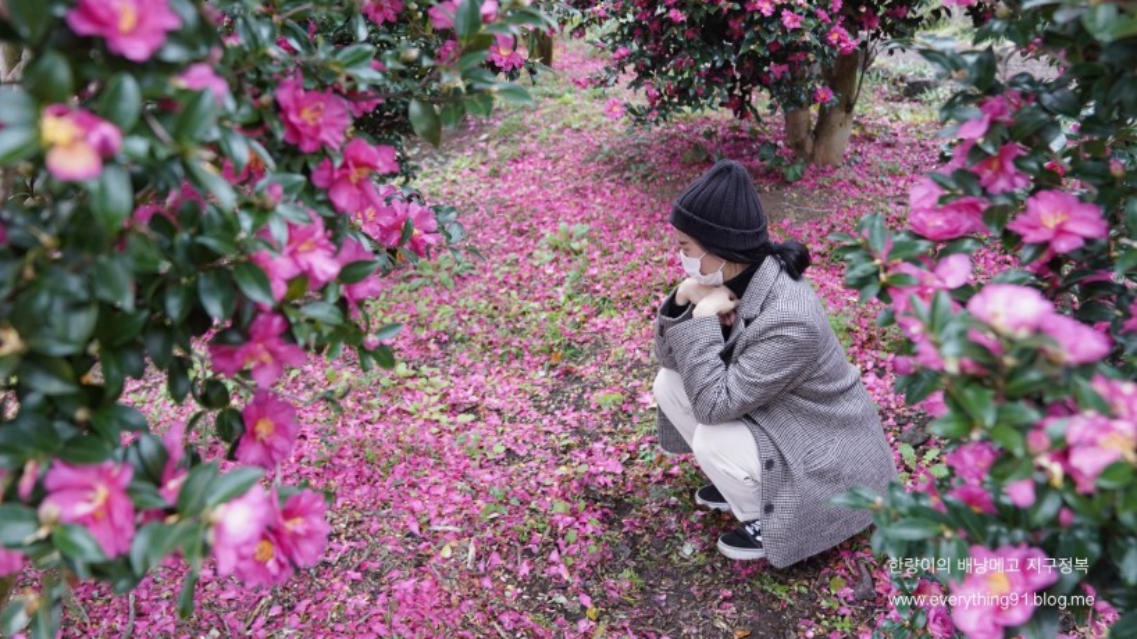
(1) Width of the tree trunk seen at x=838, y=111 please. Answer in meters.
Solution: 0.14
(2) Width of the black knit beanie please. Answer in meters.
Solution: 0.20
(3) What's the span of the crouching woman along its longest direction? Answer in meters.
Solution: 0.91
(4) From where the camera stands, is the tree trunk seen at x=838, y=111 or the beige trousers closer?
Solution: beige trousers
